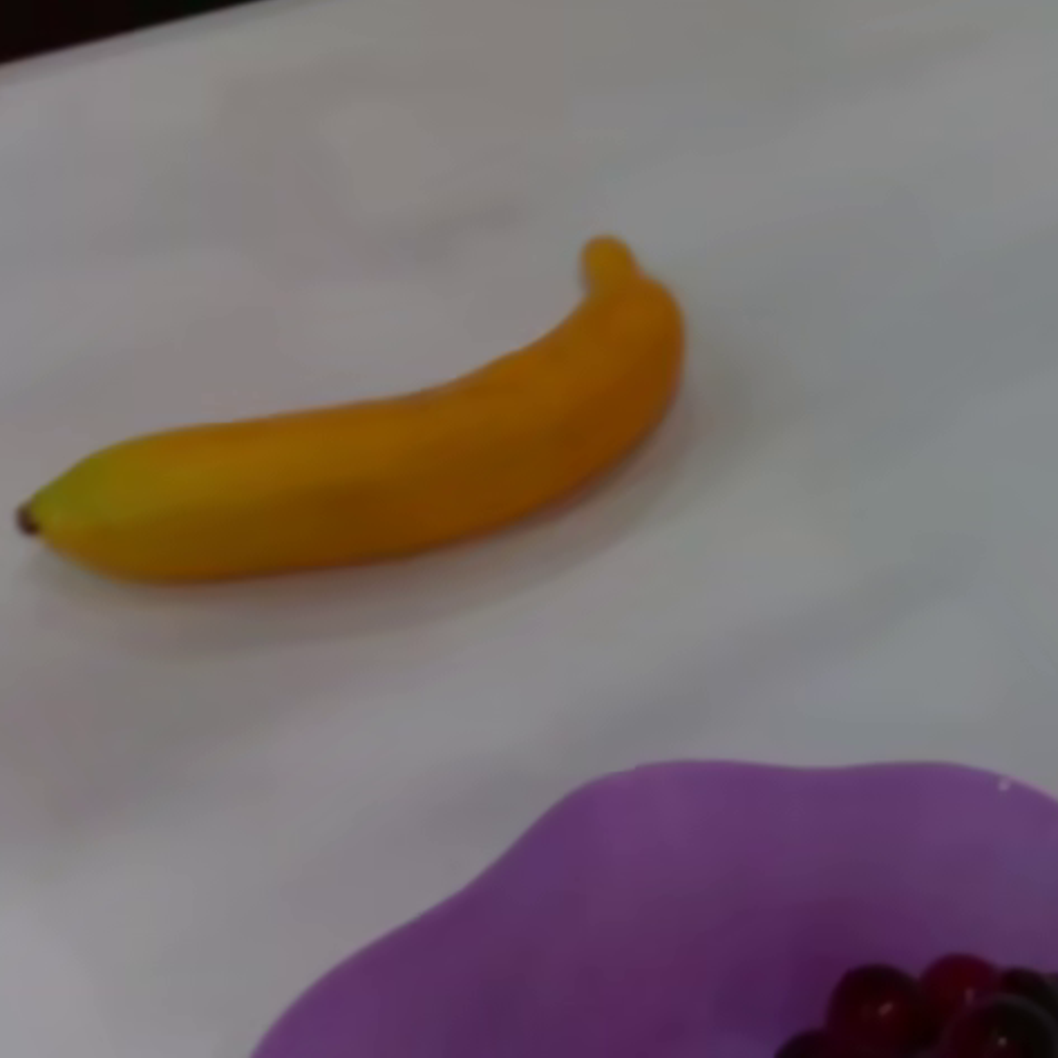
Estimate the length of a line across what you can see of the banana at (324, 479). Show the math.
Real size ≈ 18.4 cm
Edges: (104, 574), (684, 325)
Apparent size = √((684 - 104)² + (574 - 325)²) = 631 px
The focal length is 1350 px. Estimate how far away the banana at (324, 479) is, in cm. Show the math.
Depth = focal length · real size / apparent size = 1350 · 18.4 / 631 = 39.4 cm
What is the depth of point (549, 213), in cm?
49.6
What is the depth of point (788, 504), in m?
0.41
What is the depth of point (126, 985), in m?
0.32
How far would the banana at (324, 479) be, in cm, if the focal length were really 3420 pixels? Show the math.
Depth = focal length · real size / apparent size = 3420 · 18.4 / 631 = 99.7 cm
